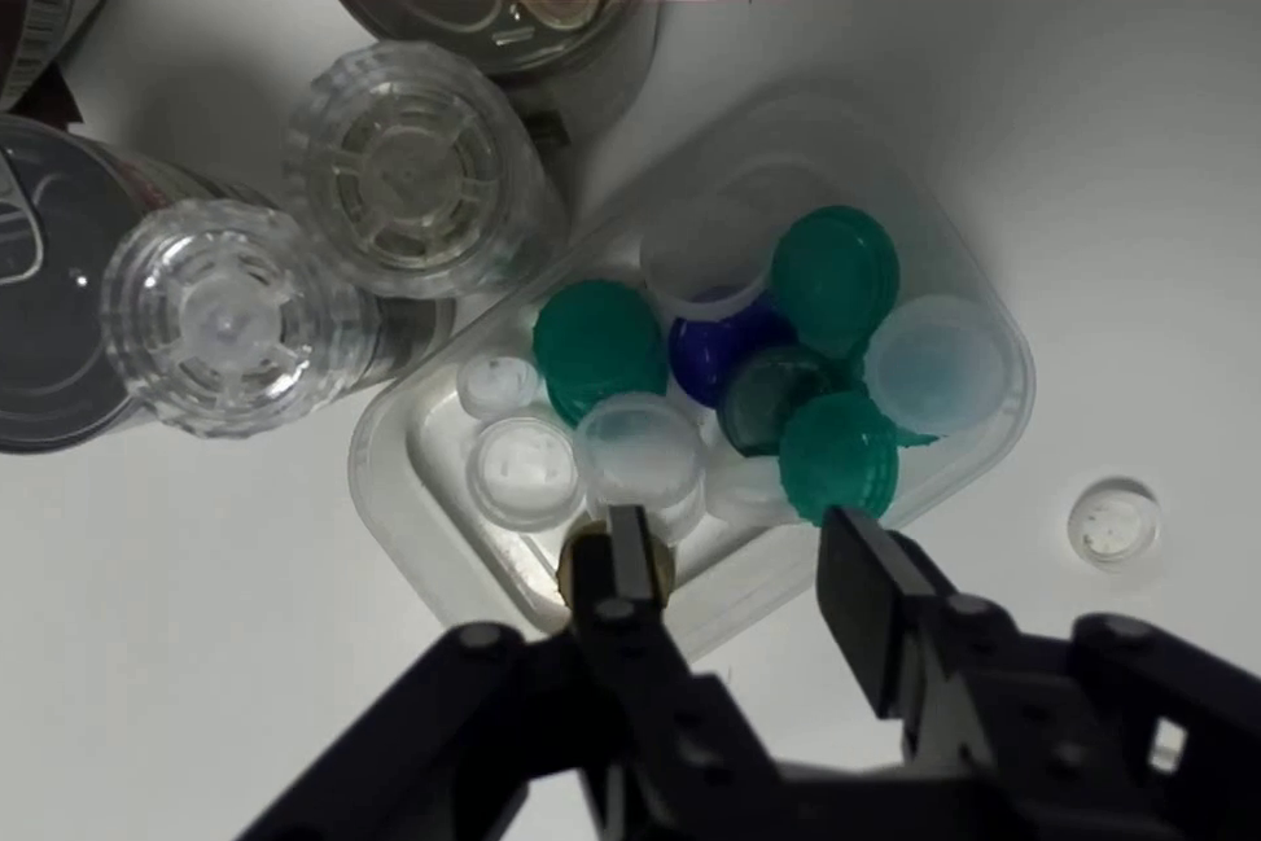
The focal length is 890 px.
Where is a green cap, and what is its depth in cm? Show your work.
Pixel: (833, 257)
Edges: (791, 320), (883, 228)
Apparent span = √((883 − 791)² + (320 − 228)²) = 130 px
Actual span ≈ 3.9 cm
Distance = focal length × actual span ÷ apparent span = 890 × 3.9 ÷ 130 = 26.7 cm
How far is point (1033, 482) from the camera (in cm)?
29.6
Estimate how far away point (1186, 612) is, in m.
0.300
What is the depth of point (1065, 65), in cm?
27.3
